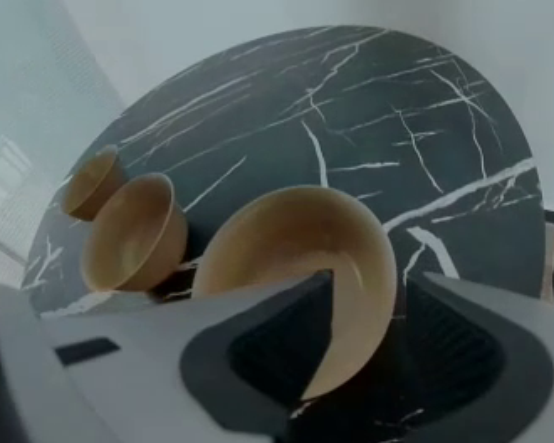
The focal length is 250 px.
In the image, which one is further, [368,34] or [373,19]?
[373,19]

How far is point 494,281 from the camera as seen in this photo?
4.83 inches

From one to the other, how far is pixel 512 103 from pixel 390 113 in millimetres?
488

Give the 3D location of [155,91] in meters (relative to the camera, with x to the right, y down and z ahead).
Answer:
(-0.330, -0.304, 0.607)

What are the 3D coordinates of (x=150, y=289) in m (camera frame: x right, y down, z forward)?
(-0.122, 0.067, 0.255)

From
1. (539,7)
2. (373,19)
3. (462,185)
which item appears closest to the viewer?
(462,185)

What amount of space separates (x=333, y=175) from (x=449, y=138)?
0.381 feet

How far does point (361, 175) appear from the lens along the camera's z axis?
0.211 m

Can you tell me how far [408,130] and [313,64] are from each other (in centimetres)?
24.1

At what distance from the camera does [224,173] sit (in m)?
0.296

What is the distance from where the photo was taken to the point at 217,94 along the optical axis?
432mm

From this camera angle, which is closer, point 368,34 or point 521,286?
point 521,286

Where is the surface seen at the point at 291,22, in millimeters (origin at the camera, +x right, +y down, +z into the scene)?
(2, -533, 569)

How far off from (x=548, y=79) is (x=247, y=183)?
0.656m

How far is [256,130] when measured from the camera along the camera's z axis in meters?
0.318

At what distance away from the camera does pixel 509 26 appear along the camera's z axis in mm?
254

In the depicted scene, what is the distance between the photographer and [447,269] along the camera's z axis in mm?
143

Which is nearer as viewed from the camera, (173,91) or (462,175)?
(462,175)

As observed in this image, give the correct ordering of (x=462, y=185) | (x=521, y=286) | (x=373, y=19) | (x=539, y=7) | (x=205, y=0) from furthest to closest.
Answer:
(x=205, y=0) → (x=373, y=19) → (x=539, y=7) → (x=462, y=185) → (x=521, y=286)

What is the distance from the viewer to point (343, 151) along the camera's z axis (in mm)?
235

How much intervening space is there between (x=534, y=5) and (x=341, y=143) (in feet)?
1.652

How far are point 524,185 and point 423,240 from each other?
9.5 centimetres

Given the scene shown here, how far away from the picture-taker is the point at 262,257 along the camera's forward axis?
17.3 cm
